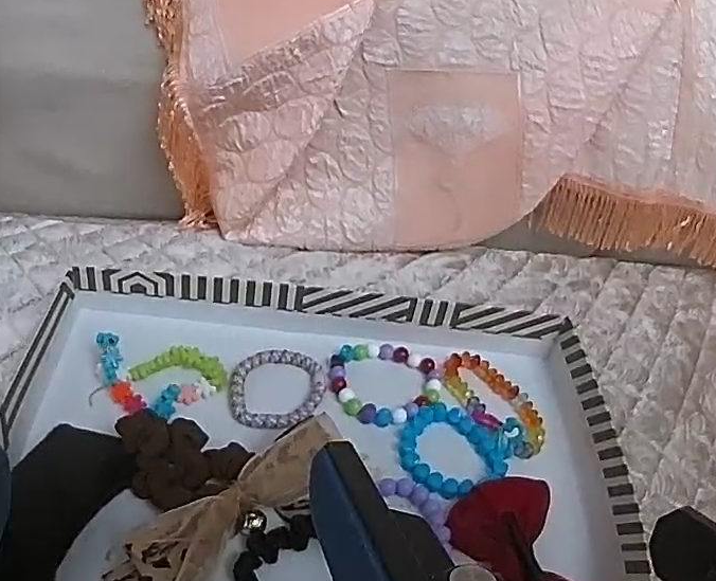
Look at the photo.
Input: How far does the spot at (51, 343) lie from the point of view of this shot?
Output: 13.8 inches, roughly.
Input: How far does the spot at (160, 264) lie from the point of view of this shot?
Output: 18.4 inches, roughly.
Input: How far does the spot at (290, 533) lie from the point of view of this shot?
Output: 11.7 inches, roughly.
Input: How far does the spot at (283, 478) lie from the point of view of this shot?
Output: 11.7 inches, roughly.
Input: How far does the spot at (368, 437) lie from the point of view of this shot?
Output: 14.3 inches, roughly.
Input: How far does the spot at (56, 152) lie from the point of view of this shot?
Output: 19.6 inches, roughly.
